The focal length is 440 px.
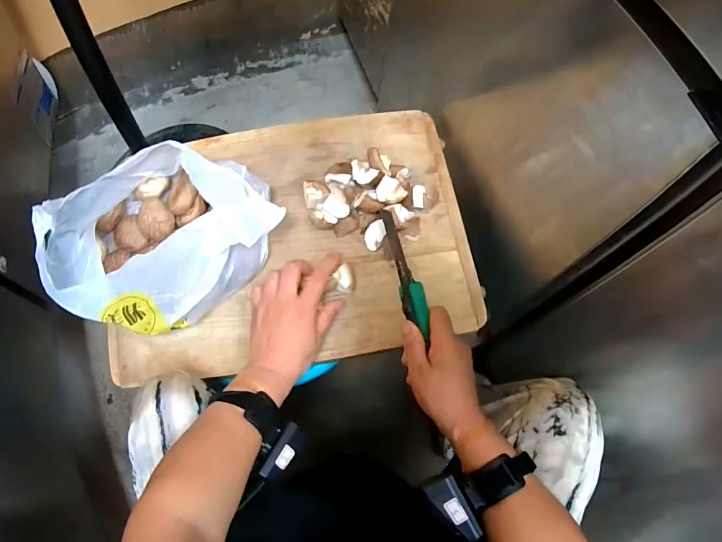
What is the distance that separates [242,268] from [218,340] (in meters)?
0.090

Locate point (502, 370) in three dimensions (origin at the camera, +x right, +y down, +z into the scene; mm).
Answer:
(253, 182, 757)

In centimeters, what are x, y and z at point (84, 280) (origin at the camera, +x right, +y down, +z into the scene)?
(-32.8, 1.0, 44.8)

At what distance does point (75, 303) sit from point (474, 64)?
0.734 meters

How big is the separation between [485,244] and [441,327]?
23.2 cm

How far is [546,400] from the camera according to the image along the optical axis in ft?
1.334

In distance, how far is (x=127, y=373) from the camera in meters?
0.494

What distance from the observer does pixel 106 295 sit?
17.04 inches

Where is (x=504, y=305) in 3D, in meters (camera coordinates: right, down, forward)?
(0.210, 0.051, 0.627)

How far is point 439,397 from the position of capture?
38.2cm

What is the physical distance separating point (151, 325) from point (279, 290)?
0.488 ft

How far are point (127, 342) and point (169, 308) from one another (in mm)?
125

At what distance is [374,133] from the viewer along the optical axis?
24.11 inches

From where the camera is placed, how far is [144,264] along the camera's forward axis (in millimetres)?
437

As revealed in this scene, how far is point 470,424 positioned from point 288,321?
8.41 inches

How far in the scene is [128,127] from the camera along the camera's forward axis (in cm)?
66.8

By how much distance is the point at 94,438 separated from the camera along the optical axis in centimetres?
79.1

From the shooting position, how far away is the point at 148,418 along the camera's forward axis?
0.374m

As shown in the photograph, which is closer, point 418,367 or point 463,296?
point 418,367
